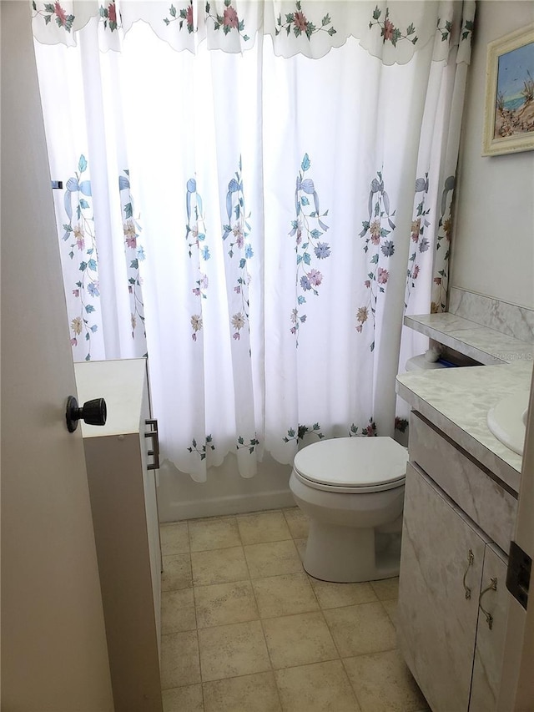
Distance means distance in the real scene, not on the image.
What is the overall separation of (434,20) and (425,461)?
168 cm

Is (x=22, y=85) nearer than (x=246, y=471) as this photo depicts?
Yes

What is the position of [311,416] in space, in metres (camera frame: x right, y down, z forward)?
(0.20, 0.27, 2.42)

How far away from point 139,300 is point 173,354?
247mm

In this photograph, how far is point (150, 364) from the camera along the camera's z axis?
2225mm

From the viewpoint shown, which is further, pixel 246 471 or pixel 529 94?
pixel 246 471

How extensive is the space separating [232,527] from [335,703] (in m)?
0.96

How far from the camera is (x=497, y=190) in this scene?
2.03 metres

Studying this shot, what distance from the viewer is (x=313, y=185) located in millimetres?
2164

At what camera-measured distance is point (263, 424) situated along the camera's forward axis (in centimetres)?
238

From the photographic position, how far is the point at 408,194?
221 centimetres

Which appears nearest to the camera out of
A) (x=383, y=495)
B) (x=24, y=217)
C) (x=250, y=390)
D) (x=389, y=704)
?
(x=24, y=217)

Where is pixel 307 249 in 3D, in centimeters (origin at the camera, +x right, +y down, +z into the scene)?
(16, -43, 222)

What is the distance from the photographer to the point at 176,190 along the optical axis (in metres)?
2.07

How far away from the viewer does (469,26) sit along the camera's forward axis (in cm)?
206

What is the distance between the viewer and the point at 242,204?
2104mm

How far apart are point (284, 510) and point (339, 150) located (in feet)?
5.20

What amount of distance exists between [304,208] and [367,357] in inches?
26.9

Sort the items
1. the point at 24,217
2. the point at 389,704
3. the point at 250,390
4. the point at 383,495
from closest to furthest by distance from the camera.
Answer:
1. the point at 24,217
2. the point at 389,704
3. the point at 383,495
4. the point at 250,390

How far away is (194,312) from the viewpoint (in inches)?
85.0

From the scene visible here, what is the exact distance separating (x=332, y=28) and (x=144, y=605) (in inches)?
78.6

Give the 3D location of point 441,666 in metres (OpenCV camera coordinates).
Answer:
(0.42, 0.75, 1.33)

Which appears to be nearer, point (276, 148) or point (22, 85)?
point (22, 85)
